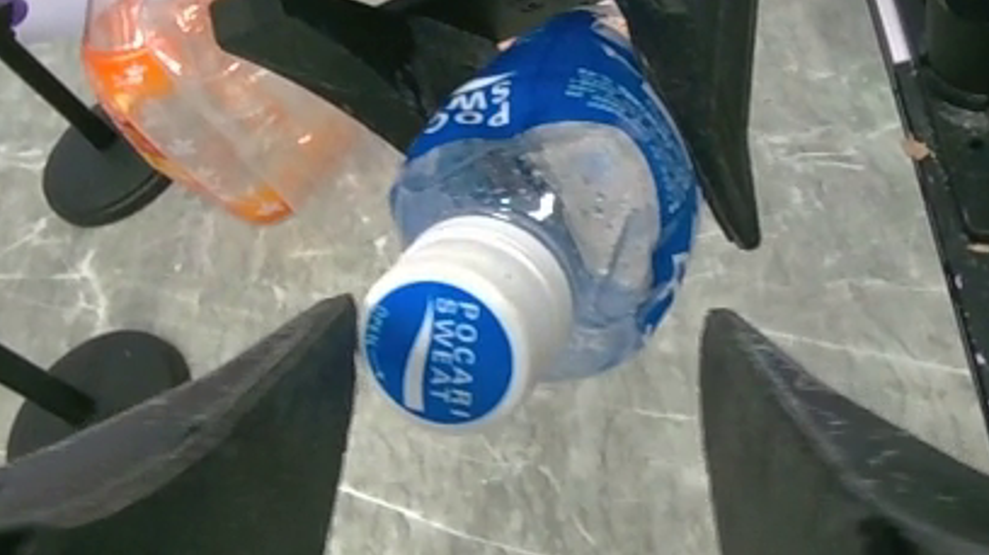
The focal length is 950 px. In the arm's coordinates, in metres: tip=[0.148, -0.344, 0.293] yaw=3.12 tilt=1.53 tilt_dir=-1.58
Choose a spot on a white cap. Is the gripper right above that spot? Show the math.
White cap: at (469, 318)
Going straight down, the gripper lands at: (536, 339)
Gap right in the picture ≈ -0.007 m
Gap up in the picture ≈ -0.002 m
Picture right, in the arm's axes = (cos(yaw), sin(yaw)) = (cos(3.12), sin(3.12)) = (-1.000, 0.022)
Picture up, in the arm's axes = (-sin(yaw), cos(yaw)) = (-0.022, -1.000)
Move = gap right × picture right + gap up × picture up = -0.007 × (-1.000, 0.022) + (-0.002) × (-0.022, -1.000) = (0.007, 0.002) m
Goal = tip + move = (0.148, -0.344) + (0.007, 0.002) = (0.155, -0.342) m
Distance to move = √(0.007² + 0.002²) = 0.007 m
Lined up (within 0.02 m)? 0.007 < 0.02, so yes
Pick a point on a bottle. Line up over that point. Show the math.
Bottle: at (546, 197)
Going straight down, the gripper lands at: (536, 339)
Gap right in the picture ≈ -0.001 m
Gap up in the picture ≈ 0.031 m
Picture right, in the arm's axes = (cos(yaw), sin(yaw)) = (cos(3.12), sin(3.12)) = (-1.000, 0.022)
Picture up, in the arm's axes = (-sin(yaw), cos(yaw)) = (-0.022, -1.000)
Move = gap right × picture right + gap up × picture up = -0.001 × (-1.000, 0.022) + 0.031 × (-0.022, -1.000) = (0.000, -0.031) m
Goal = tip + move = (0.148, -0.344) + (0.000, -0.031) = (0.148, -0.375) m
Distance to move = √(0.000² + (-0.031)²) = 0.031 m
Already lined up (within 0.02 m)? 0.031 ≥ 0.02, so no
